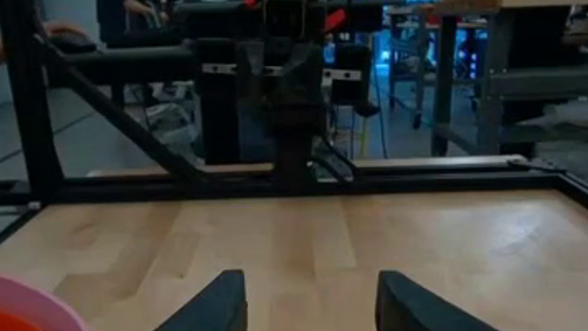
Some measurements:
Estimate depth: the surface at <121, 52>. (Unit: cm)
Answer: 107.6 centimeters
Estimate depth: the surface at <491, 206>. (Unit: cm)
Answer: 70.6 centimeters
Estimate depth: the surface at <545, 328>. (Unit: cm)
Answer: 43.4 centimeters
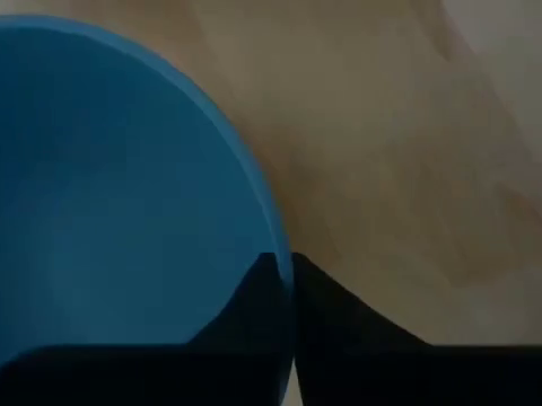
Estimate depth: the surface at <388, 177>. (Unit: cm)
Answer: 14.8 centimeters
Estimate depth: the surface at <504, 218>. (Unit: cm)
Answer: 13.5 centimeters
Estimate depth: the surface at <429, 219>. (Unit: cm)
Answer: 14.4 centimeters
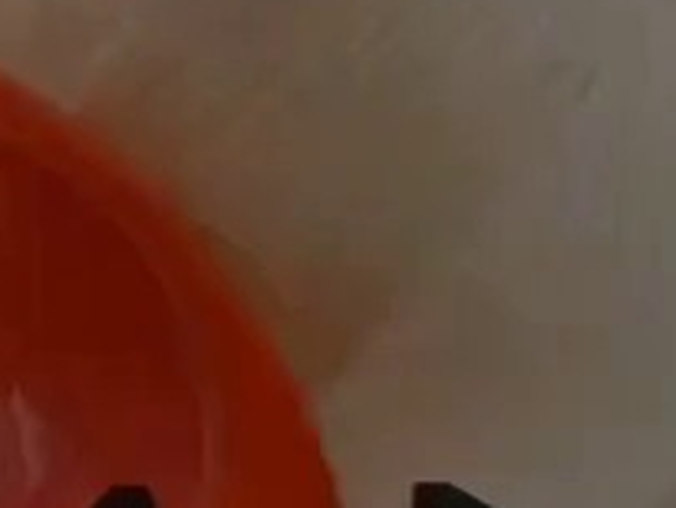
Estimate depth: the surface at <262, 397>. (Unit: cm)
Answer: 13.1 centimeters
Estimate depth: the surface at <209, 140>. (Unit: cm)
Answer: 13.3 centimeters
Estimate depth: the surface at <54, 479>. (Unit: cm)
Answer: 13.5 centimeters
